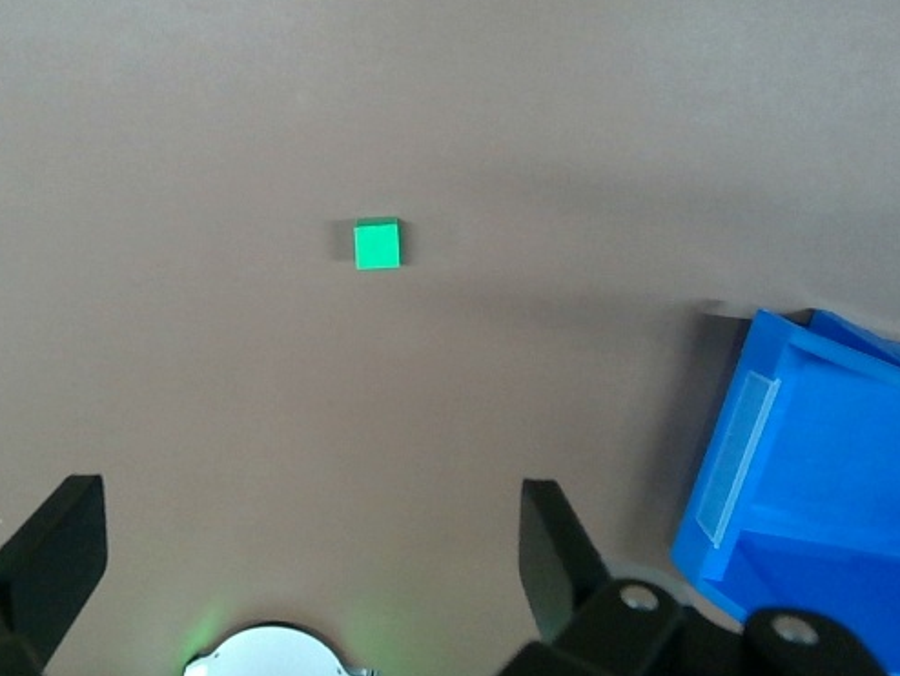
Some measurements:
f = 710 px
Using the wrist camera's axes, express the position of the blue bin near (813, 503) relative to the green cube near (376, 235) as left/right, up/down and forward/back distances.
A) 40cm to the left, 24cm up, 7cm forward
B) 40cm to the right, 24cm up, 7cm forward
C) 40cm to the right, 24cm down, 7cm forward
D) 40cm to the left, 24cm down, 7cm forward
C

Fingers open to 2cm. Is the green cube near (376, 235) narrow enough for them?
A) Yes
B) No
B

